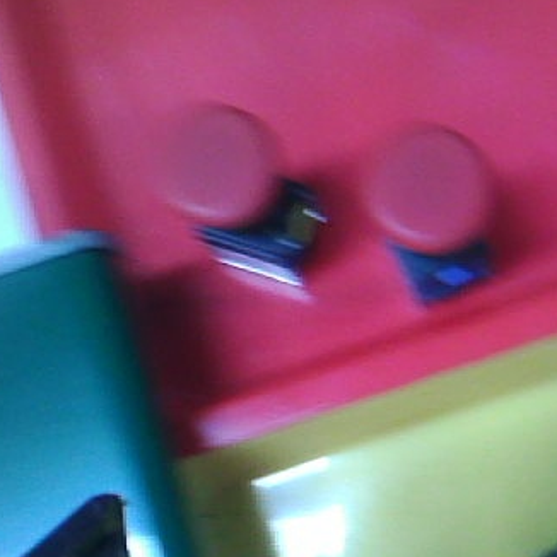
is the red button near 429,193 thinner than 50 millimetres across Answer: Yes
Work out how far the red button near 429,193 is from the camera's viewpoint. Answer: Roughly 9.7 inches
